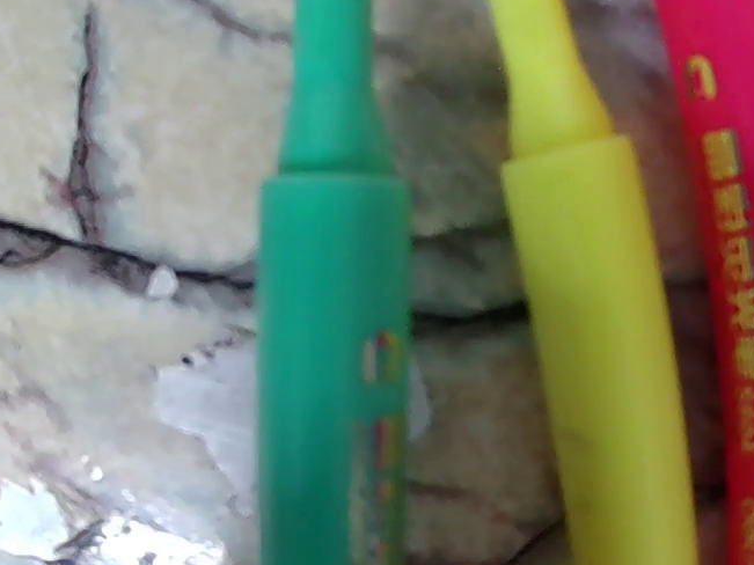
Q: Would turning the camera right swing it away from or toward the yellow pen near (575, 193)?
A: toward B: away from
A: A
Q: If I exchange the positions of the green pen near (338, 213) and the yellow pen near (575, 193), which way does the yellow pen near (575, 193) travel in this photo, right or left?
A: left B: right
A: A
